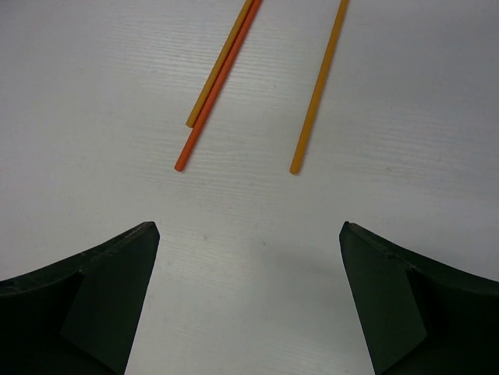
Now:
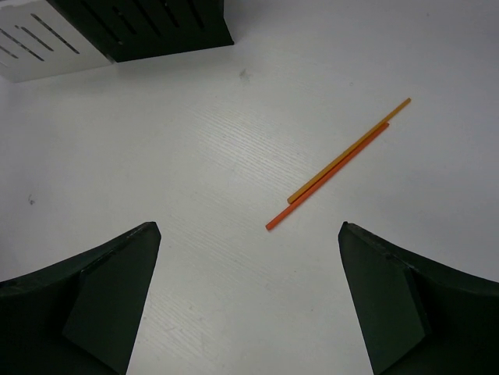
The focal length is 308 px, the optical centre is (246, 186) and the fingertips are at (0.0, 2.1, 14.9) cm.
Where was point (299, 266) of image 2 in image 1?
[231, 199]
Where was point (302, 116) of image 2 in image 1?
out of view
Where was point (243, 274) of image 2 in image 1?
[175, 233]
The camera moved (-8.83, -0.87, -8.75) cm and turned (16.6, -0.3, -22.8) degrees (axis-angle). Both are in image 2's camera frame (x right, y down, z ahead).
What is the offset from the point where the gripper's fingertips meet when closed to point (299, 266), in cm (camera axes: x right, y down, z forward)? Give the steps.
Same point in image 1: (231, 199)
Lens distortion: small
Without the rotation = (231, 199) rotated by (-16.6, 0.3, 22.8) degrees = (210, 283)
Disparity in x = 210 - 299 = -89 px
Pixels from centre = 210 - 246 = -36 px
Depth = (focal length * move right - pixels from centre * move ahead) / disparity = (308 * (-8.83) - (-36) * (-8.75)) / (-89) = (-2719.64 - 315) / (-89) = -3034.64 / (-89) = 34.1 cm
Right of the camera = (x - centre x) * depth / focal length = (299 - 246) * 34.1 / 308 = 5.9 cm
Down from the camera = (y - centre y) * depth / focal length = (266 - 186) * 34.1 / 308 = 8.9 cm
From the fingertips = (right, down, depth) - fingertips = (5.9, 8.9, 34.1) - (0.0, 2.1, 14.9) = (5.9, 6.8, 19.2) cm
Between the fingers? no
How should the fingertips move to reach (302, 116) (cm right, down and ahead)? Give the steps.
Same point in image 1: out of view, so can't triangulate
Depth: about 38.1 cm
Right of the camera = (x - centre x) * depth / focal length = (302 - 246) * 38.1 / 308 = 6.9 cm
Down from the camera = (y - centre y) * depth / focal length = (116 - 186) * 38.1 / 308 = -8.7 cm
From the fingertips = (right, down, depth) - fingertips = (6.9, -8.7, 38.1) - (0.0, 2.1, 14.9) = (6.9, -10.8, 23.2) cm
Between the fingers? no
